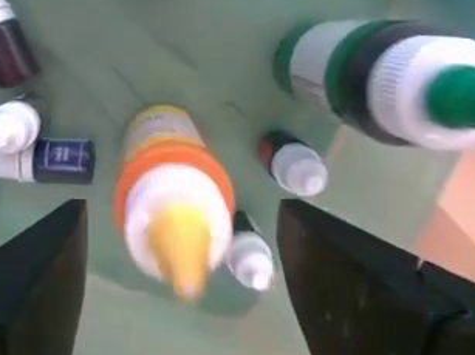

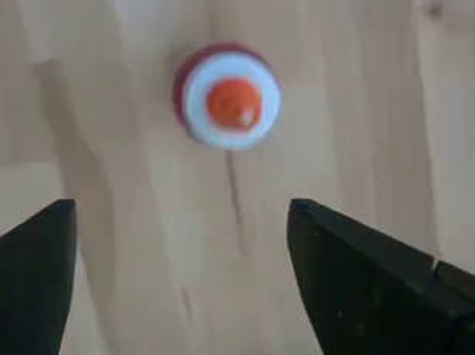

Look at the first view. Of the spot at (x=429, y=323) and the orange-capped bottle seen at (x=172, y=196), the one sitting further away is the orange-capped bottle seen at (x=172, y=196).
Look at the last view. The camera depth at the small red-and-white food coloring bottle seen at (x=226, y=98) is 14 cm.
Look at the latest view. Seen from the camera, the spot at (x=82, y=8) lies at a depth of 22 cm.
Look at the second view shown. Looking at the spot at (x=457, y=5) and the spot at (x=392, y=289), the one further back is the spot at (x=457, y=5).
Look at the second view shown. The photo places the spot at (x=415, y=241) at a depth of 27 cm.
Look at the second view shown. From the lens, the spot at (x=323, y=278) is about 10 cm away.
